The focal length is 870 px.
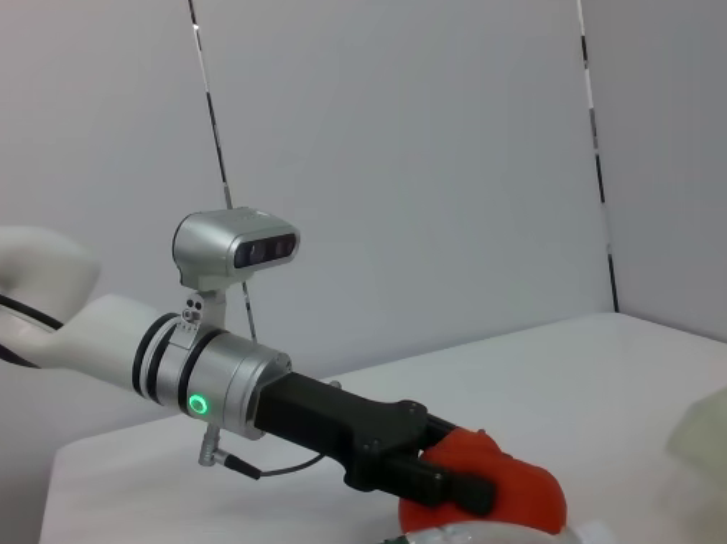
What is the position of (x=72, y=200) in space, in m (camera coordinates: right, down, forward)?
(-0.271, -0.067, 0.816)

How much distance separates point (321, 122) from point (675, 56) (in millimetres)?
337

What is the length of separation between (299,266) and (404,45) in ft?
0.811

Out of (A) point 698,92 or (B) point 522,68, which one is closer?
(A) point 698,92

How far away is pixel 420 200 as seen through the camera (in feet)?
2.958

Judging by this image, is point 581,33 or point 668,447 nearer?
point 668,447

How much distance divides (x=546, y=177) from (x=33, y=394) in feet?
1.834

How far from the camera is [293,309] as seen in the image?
0.886m

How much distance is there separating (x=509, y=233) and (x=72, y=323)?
1.689 feet

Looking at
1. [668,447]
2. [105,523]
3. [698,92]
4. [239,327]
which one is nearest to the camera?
[668,447]

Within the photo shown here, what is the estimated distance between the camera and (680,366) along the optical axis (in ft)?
2.506

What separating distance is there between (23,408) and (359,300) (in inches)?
13.25

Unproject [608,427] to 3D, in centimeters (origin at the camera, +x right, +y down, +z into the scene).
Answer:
(18.3, 11.6, 65.5)

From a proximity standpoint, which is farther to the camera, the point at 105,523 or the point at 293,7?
the point at 293,7

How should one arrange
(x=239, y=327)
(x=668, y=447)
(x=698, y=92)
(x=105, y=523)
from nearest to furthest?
(x=668, y=447), (x=105, y=523), (x=698, y=92), (x=239, y=327)

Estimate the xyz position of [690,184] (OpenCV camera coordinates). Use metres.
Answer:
(0.302, -0.081, 0.803)

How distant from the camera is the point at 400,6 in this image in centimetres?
86.2

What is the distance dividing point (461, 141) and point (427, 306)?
0.178 meters

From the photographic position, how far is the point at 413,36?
0.870 meters

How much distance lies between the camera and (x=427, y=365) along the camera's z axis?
34.77 inches

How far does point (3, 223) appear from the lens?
2.637 ft

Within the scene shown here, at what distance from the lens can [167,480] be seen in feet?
2.265

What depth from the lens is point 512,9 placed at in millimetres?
891
